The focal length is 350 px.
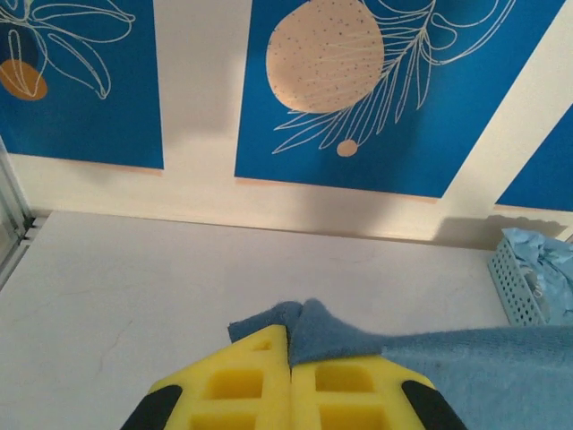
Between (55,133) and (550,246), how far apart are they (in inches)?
37.46

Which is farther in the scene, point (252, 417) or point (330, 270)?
point (330, 270)

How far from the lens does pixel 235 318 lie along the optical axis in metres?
0.58

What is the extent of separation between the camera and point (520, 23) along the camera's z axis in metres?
0.49

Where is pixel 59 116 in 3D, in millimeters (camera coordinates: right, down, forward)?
(-351, -151, 539)

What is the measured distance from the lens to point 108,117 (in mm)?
545

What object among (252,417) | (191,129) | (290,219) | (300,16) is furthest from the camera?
(290,219)

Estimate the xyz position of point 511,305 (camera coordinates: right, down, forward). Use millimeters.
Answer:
(436, 177, 676)

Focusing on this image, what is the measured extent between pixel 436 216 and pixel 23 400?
2.471 ft

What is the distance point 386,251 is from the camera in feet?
2.46

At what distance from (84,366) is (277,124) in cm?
45.4

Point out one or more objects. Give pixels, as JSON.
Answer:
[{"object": "cloth", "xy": [331, 333]}]

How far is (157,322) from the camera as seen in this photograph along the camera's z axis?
54.7 cm

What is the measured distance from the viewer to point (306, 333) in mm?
85

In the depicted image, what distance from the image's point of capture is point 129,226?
67.5 centimetres

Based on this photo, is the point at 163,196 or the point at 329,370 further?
the point at 163,196

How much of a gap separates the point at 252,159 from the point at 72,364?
1.339ft

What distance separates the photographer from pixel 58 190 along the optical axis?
635 mm
